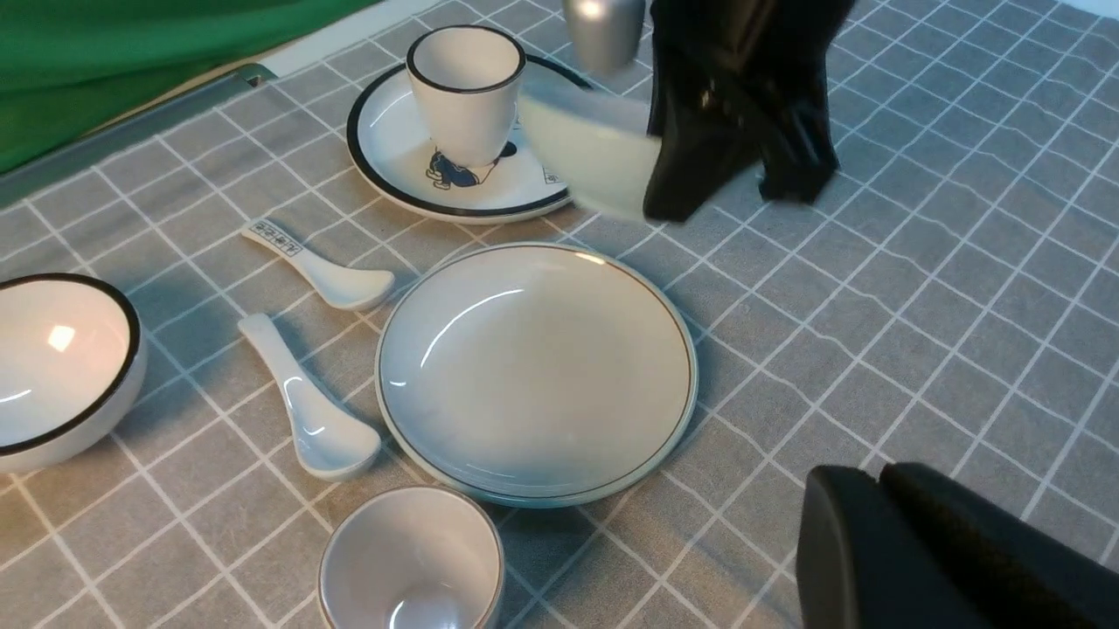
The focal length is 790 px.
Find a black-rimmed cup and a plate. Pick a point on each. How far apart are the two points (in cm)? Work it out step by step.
Black-rimmed cup: pixel (464, 58), depth ≈ 53.6 cm
Plate: pixel (538, 352), depth ≈ 46.8 cm
Gap in the image plane ≈ 20.4 cm
Depth gap = 53.6 − 46.8 = 6.8 cm
Distance = √(gap in the image plane² + depth gap²) = √(20.4² + 6.8²) = 21.5 cm
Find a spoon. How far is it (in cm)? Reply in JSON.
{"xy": [336, 438], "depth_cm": 43.0}
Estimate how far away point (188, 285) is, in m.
0.494
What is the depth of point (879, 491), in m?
0.105
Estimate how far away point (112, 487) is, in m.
0.410
